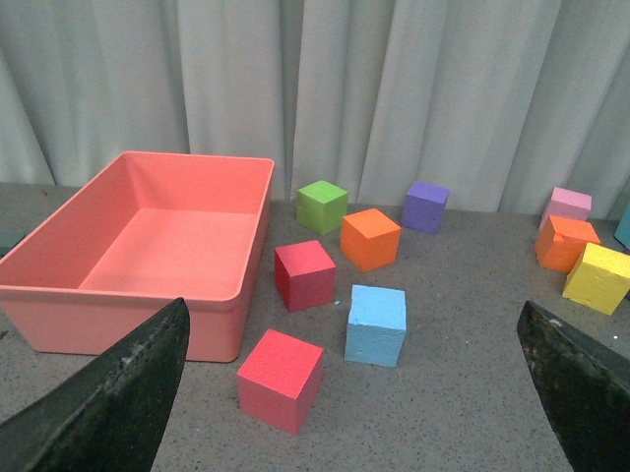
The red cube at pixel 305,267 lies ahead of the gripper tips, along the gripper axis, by 12in.
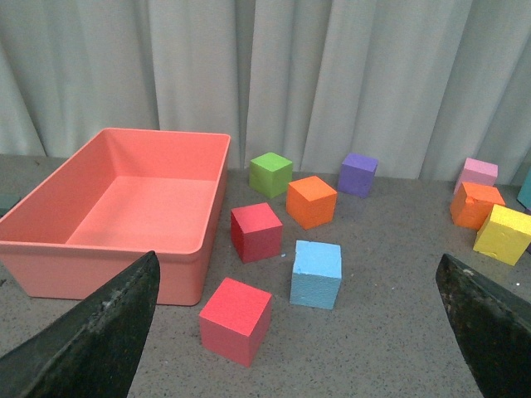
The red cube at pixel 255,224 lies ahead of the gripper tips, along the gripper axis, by 13in.
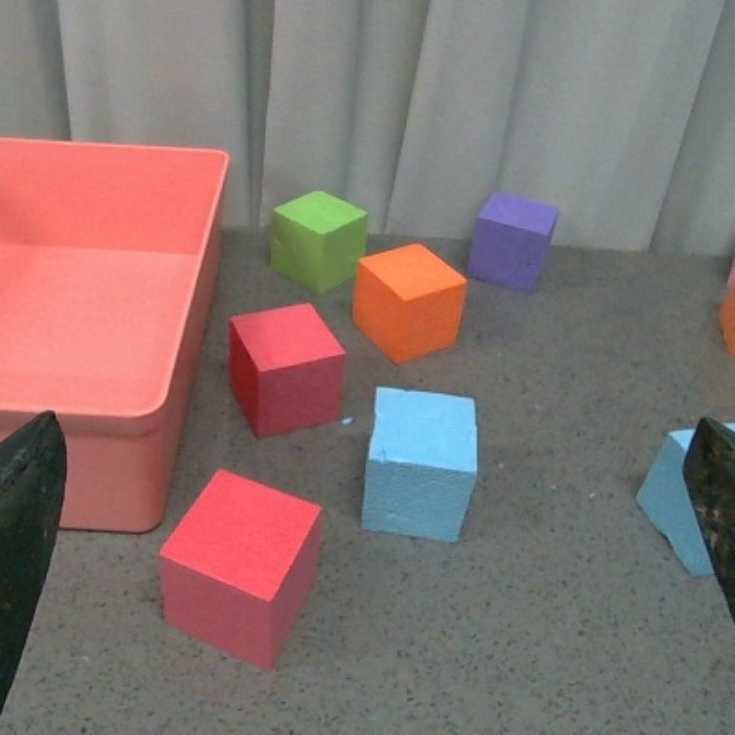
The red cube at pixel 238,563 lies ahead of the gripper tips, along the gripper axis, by 6in.
